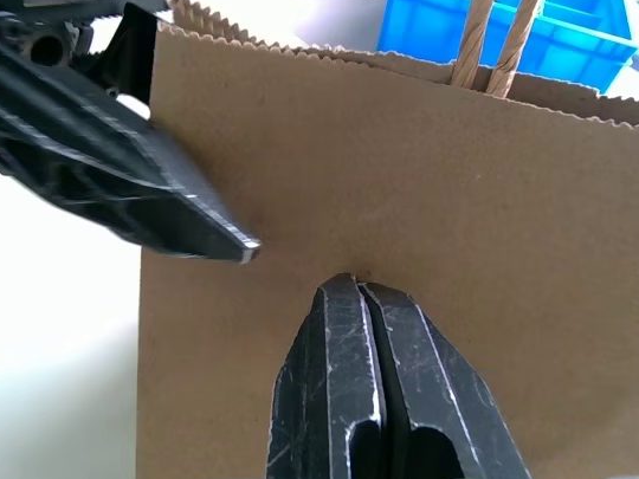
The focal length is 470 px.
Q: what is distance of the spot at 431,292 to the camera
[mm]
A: 95mm
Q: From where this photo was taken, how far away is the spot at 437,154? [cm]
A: 8.5cm
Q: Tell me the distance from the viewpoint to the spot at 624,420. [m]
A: 0.098m
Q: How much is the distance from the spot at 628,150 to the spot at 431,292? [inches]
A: 1.7in
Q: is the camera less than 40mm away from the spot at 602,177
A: no
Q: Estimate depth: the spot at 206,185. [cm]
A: 9.2cm
